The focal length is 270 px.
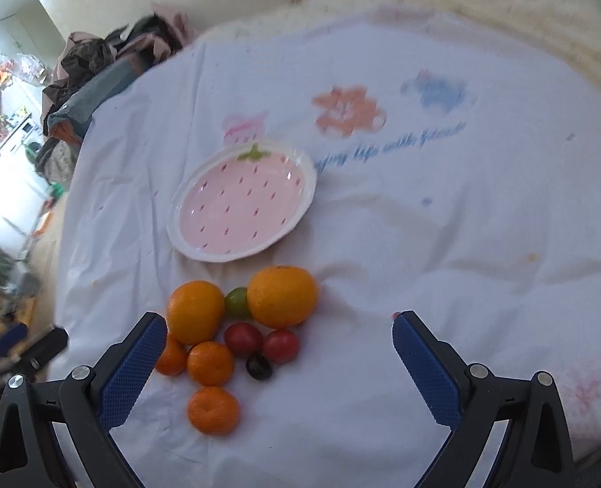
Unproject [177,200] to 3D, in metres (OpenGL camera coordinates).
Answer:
(-0.172, 0.061, -0.356)

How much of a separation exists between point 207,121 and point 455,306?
1.622ft

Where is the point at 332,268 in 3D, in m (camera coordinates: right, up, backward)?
(0.031, -0.024, -0.262)

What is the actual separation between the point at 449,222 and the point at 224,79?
559 mm

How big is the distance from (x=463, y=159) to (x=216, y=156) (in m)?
0.34

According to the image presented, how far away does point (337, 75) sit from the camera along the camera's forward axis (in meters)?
0.45

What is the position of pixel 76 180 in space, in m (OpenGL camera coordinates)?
(-0.450, 0.127, -0.405)

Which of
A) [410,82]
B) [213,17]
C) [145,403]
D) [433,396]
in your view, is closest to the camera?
[433,396]

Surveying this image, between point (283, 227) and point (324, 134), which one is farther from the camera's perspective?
point (324, 134)

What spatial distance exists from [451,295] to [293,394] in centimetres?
16.0

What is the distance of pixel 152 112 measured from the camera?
53.6 cm

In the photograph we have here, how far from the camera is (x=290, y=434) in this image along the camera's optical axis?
18.0 centimetres

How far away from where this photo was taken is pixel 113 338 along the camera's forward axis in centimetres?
25.7

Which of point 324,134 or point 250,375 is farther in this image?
point 324,134

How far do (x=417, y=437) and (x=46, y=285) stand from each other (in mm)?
2059

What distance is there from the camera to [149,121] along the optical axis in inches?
20.32

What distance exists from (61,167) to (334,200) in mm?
900

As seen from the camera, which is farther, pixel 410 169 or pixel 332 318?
pixel 410 169

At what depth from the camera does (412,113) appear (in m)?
0.35

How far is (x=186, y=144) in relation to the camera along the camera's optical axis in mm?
443

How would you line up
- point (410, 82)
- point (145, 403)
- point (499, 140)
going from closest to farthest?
point (145, 403)
point (499, 140)
point (410, 82)

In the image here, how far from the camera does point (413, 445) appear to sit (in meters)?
0.15

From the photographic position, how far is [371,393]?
0.607 ft
